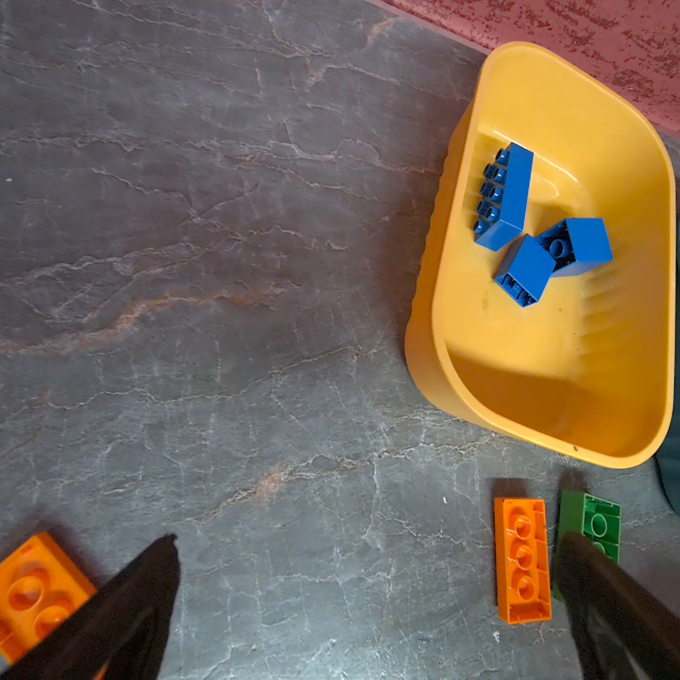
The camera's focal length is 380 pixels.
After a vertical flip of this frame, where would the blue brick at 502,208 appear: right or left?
right

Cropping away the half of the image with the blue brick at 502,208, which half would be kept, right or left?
left

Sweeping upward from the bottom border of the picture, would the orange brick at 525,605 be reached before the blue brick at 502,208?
yes

